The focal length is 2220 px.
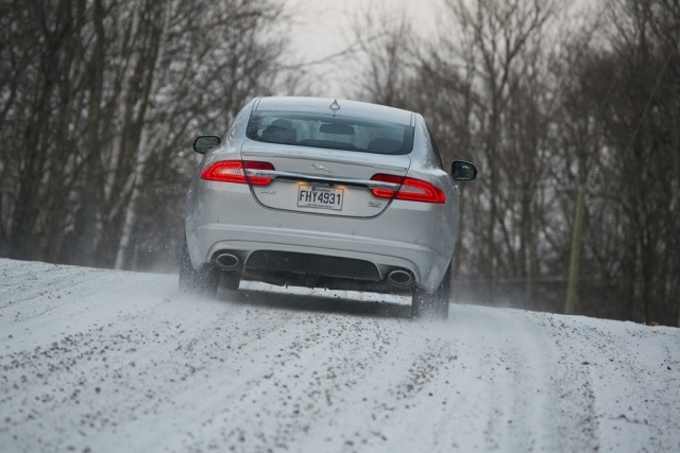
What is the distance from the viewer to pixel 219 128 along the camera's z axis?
63.6 m

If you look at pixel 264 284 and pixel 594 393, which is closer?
pixel 594 393

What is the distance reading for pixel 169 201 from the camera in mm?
66160

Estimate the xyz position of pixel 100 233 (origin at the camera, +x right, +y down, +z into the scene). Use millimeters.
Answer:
(-5233, 162, 48437)

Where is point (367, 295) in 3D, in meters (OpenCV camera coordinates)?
(0.26, 0.67, 21.52)

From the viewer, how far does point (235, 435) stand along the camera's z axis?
9.06 meters

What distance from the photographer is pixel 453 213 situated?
53.7 feet

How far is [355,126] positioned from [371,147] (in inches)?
19.3

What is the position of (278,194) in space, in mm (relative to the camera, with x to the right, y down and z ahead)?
(-422, -220, 15316)

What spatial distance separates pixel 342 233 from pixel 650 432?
5.01 m

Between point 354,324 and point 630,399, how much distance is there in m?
3.49

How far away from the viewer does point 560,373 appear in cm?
1286

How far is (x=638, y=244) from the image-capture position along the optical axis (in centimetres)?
7740

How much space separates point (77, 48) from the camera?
4649 centimetres

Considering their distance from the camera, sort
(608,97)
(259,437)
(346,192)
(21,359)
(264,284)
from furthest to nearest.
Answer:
(608,97)
(264,284)
(346,192)
(21,359)
(259,437)

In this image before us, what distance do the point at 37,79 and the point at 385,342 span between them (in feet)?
111

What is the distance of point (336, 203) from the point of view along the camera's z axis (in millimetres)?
15288

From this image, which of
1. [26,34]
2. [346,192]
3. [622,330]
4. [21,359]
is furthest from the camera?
[26,34]

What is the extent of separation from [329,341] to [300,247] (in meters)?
2.09

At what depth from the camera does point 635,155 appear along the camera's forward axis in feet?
244

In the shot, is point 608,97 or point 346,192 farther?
point 608,97

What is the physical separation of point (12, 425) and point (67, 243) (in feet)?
142

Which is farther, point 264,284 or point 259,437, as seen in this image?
point 264,284
